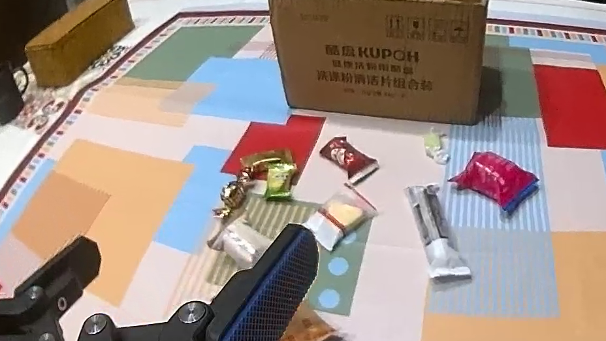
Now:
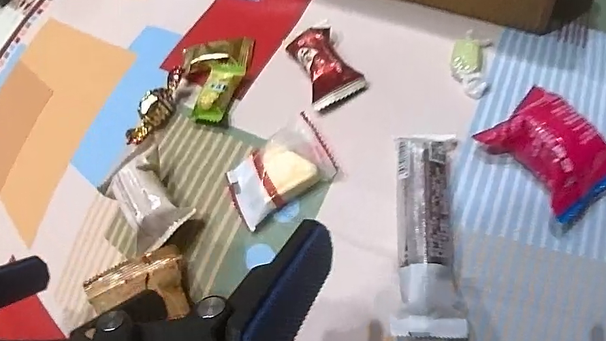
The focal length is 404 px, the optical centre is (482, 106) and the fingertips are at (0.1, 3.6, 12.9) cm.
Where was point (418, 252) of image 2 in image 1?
[435, 235]
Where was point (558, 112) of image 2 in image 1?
[491, 158]
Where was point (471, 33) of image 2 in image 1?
[432, 130]
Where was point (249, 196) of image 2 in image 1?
[324, 232]
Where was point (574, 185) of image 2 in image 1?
[508, 191]
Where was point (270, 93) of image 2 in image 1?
[315, 178]
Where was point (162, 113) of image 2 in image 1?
[239, 197]
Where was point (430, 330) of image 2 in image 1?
[451, 272]
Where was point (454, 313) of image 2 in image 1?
[461, 264]
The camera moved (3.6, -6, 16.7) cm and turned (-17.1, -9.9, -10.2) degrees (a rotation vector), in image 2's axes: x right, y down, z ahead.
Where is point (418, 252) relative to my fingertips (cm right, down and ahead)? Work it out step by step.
Match in image 1: (435, 235)
Lens distortion: small
Without the rotation = (435, 235) rotated by (17.1, 9.9, 10.2) degrees = (495, 106)
Shift in y = 106 - 252 = -146 px
Pixels from centre = 106 - 106 = 0 px
Depth = (focal length · move down - pixels from centre · move ahead) / shift = (404 · (-6) - 0 · 16.7) / (-146) = (-2424 - 0) / (-146) = -2424 / (-146) = 16.6 cm
Right of the camera ≈ -2.8 cm
Down from the camera ≈ 6.3 cm
From the fingertips = (right, down, depth) - fingertips = (-2.8, 6.3, 16.6) - (0.1, 3.6, 12.9) = (-2.9, 2.7, 3.7) cm
Between the fingers? no
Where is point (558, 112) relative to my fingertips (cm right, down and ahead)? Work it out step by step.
Match in image 1: (491, 158)
Lens distortion: small
Without the rotation = (491, 158) rotated by (17.1, 9.9, 10.2) degrees = (564, 44)
Shift in y = 44 - 112 = -68 px
Pixels from centre = 44 - 106 = -62 px
Depth = (focal length · move down - pixels from centre · move ahead) / shift = (404 · (-6) - (-62) · 16.7) / (-68) = (-2424 - (-1035.4)) / (-68) = -1388.6 / (-68) = 20.4 cm
Right of the camera = (x - centre x) · depth / focal length = (558 - 482) · 20.4 / 404 = 3.8 cm
Down from the camera = (y - centre y) · depth / focal length = (112 - 106) · 20.4 / 404 = 0.3 cm
From the fingertips = (right, down, depth) - fingertips = (3.8, 0.3, 20.4) - (0.1, 3.6, 12.9) = (3.7, -3.3, 7.5) cm
Between the fingers? no
